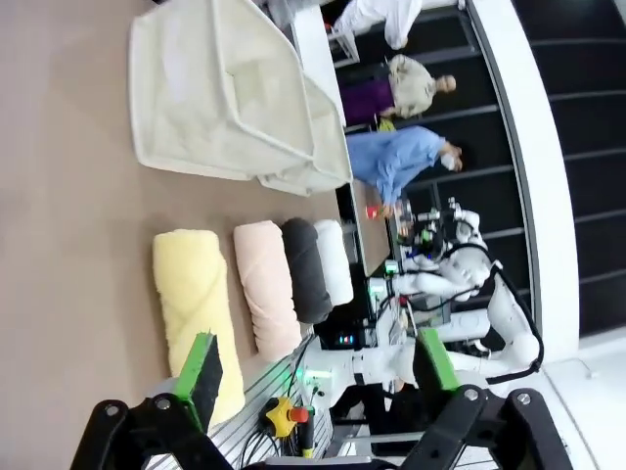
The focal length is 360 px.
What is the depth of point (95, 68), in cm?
31.2
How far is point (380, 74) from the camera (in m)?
3.27
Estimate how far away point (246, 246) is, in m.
0.53
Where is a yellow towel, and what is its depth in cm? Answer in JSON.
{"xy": [190, 263], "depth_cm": 35.1}
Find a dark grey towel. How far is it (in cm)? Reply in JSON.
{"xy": [311, 299], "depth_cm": 68.4}
